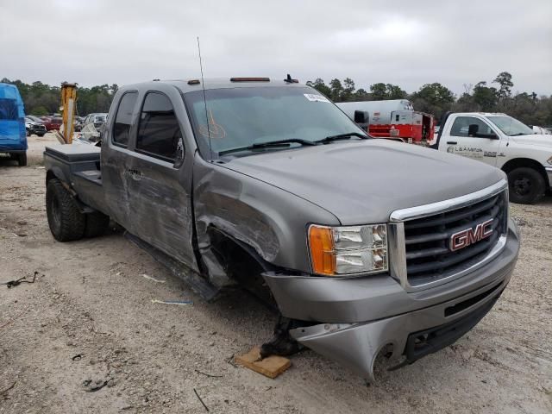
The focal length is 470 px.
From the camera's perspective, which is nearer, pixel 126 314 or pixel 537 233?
pixel 126 314

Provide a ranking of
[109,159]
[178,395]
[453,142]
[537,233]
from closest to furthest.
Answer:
[178,395] → [109,159] → [537,233] → [453,142]

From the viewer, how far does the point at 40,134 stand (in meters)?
34.3

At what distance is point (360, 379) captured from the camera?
9.66 feet

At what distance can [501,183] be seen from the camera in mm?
3059

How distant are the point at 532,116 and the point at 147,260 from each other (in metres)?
45.6

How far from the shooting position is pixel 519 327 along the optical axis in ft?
12.0

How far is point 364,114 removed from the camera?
498 centimetres

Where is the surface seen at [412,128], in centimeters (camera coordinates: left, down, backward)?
(-679, -388, -2325)

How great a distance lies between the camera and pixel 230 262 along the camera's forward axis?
121 inches

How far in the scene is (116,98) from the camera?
4.84 meters

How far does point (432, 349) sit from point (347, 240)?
79 centimetres

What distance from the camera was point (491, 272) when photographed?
8.84ft

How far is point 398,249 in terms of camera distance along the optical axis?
2.32 metres

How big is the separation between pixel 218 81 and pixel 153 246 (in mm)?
1517

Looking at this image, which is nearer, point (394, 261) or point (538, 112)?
point (394, 261)

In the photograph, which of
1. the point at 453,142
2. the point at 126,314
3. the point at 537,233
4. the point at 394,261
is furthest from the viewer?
the point at 453,142

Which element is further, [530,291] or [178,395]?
[530,291]

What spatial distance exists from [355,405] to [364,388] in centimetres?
18

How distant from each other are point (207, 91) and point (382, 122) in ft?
75.4

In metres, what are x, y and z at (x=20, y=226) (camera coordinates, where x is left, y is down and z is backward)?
(3.80, 0.29, -6.95)

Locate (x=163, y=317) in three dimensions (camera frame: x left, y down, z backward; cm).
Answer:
(92, 90, -381)

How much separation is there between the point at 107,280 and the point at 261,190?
2.68 meters
